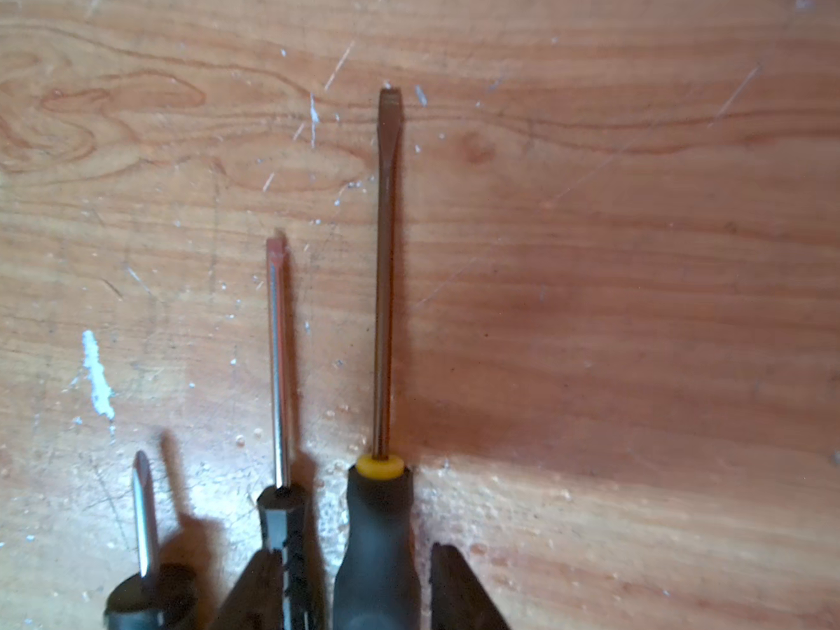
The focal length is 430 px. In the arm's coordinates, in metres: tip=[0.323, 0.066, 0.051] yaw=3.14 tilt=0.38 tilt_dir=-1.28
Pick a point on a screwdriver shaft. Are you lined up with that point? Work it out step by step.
Screwdriver shaft: at (276, 241)
Where the gripper would land: (368, 525)
Offset right in the image ≈ -0.028 m
Offset up in the image ≈ 0.072 m
Image right, in the arm's axes = (cos(yaw), sin(yaw)) = (cos(3.14), sin(3.14)) = (-1.000, 0.002)
Image up, in the arm's axes = (-sin(yaw), cos(yaw)) = (-0.002, -1.000)
Move = offset right × image right + offset up × image up = -0.028 × (-1.000, 0.002) + 0.072 × (-0.002, -1.000) = (0.028, -0.072) m
Goal = tip + move = (0.323, 0.066) + (0.028, -0.072) = (0.351, -0.006) m
Distance to move = √(0.028² + (-0.072)²) = 0.077 m
Lined up (within 0.02 m)? 0.077 ≥ 0.02, so no
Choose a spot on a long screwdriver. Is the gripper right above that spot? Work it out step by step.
Long screwdriver: at (374, 617)
Where the gripper would land: (368, 525)
Offset right in the image ≈ 0.003 m
Offset up in the image ≈ -0.021 m
Image right, in the arm's axes = (cos(yaw), sin(yaw)) = (cos(3.14), sin(3.14)) = (-1.000, 0.002)
Image up, in the arm's axes = (-sin(yaw), cos(yaw)) = (-0.002, -1.000)
Move = offset right × image right + offset up × image up = 0.003 × (-1.000, 0.002) + (-0.021) × (-0.002, -1.000) = (-0.003, 0.021) m
Goal = tip + move = (0.323, 0.066) + (-0.003, 0.021) = (0.320, 0.087) m
Distance to move = √((-0.003)² + 0.021²) = 0.021 m
Lined up (within 0.02 m)? 0.021 ≥ 0.02, so no
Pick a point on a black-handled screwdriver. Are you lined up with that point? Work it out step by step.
Black-handled screwdriver: at (149, 604)
Where the gripper would land: (368, 525)
Offset right in the image ≈ -0.063 m
Offset up in the image ≈ -0.026 m
Image right, in the arm's axes = (cos(yaw), sin(yaw)) = (cos(3.14), sin(3.14)) = (-1.000, 0.002)
Image up, in the arm's axes = (-sin(yaw), cos(yaw)) = (-0.002, -1.000)
Move = offset right × image right + offset up × image up = -0.063 × (-1.000, 0.002) + (-0.026) × (-0.002, -1.000) = (0.063, 0.026) m
Goal = tip + move = (0.323, 0.066) + (0.063, 0.026) = (0.386, 0.092) m
Distance to move = √(0.063² + 0.026²) = 0.068 m
Lined up (within 0.02 m)? 0.068 ≥ 0.02, so no
